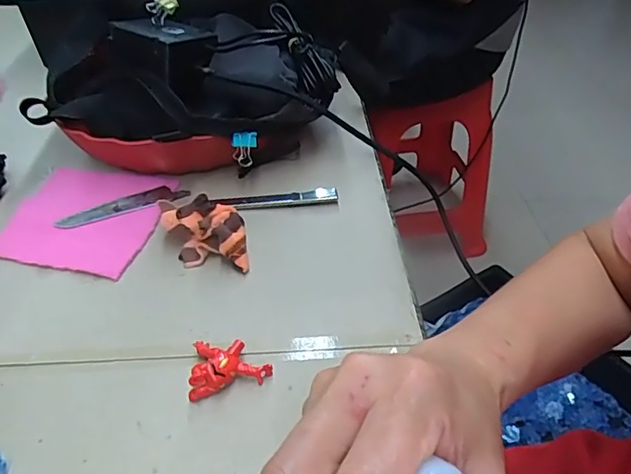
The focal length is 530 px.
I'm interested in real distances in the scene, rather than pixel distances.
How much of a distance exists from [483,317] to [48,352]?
0.262 meters

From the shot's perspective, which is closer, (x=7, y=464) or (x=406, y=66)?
(x=7, y=464)

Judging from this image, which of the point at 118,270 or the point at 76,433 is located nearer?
the point at 76,433

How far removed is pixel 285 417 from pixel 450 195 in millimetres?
1107

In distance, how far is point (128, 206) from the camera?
434 millimetres

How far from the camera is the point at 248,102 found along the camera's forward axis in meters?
0.493

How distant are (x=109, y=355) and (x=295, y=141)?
0.807 ft

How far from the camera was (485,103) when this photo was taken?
47.36 inches

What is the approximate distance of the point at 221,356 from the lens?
0.310 m

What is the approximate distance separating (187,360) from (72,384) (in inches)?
2.69

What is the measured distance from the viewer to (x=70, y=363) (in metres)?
0.322

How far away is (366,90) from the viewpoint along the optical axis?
993mm

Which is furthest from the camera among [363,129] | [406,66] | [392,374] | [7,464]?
[406,66]

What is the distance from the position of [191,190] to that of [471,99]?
89.8 cm

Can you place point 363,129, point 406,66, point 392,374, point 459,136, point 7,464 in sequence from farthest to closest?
point 459,136 > point 406,66 > point 363,129 > point 7,464 > point 392,374

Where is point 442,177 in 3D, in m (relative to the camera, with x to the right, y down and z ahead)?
(0.380, -0.178, 1.616)

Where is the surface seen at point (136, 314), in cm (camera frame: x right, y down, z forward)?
(-12.0, 5.2, 35.4)

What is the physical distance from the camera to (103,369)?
32.0 centimetres

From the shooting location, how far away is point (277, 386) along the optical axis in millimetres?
312

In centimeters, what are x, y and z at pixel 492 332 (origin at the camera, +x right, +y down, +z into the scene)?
(8.9, 4.8, 26.9)

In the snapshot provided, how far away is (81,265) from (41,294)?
0.110ft

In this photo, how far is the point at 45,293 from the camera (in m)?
0.369
